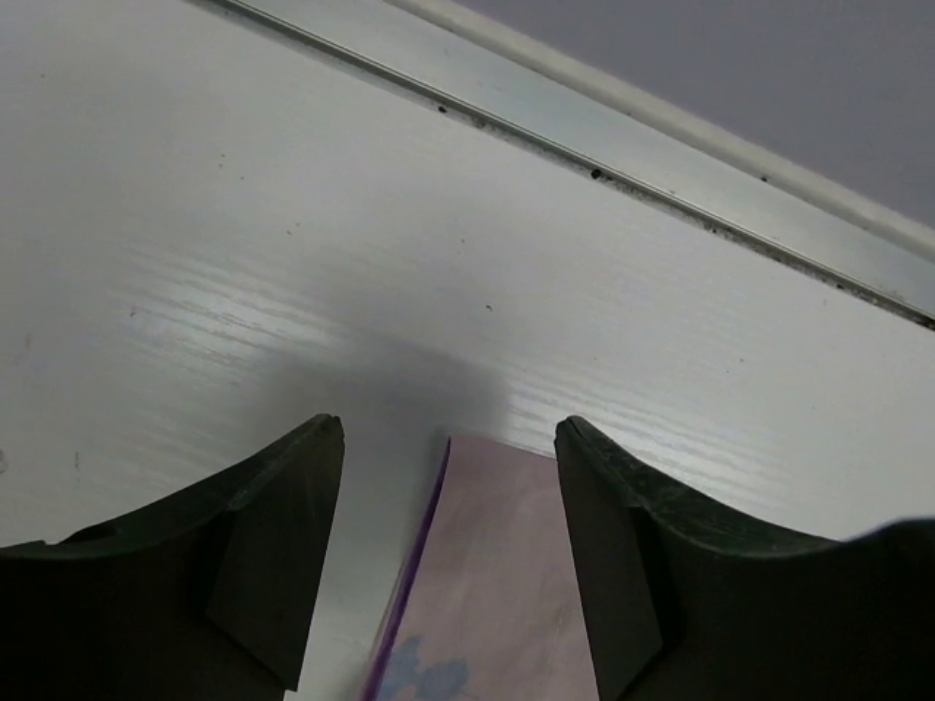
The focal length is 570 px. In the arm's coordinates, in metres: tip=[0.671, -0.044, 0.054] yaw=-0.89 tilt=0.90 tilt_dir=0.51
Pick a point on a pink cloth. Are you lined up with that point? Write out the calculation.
Pink cloth: at (485, 627)
Where the gripper would land, going straight down: (436, 412)
Offset right in the picture ≈ 0.016 m
Offset up in the picture ≈ -0.068 m
Picture right, in the arm's axes = (cos(yaw), sin(yaw)) = (cos(-0.89), sin(-0.89)) = (0.629, -0.777)
Picture up, in the arm's axes = (-sin(yaw), cos(yaw)) = (0.777, 0.629)
Move = offset right · picture right + offset up · picture up = 0.016 · (0.629, -0.777) + (-0.068) · (0.777, 0.629) = (-0.043, -0.055) m
Target = tip + move = (0.671, -0.044) + (-0.043, -0.055) = (0.628, -0.099) m
Distance to move = √((-0.043)² + (-0.055)²) = 0.070 m
Lined up (within 0.02 m)? 0.070 ≥ 0.02, so no
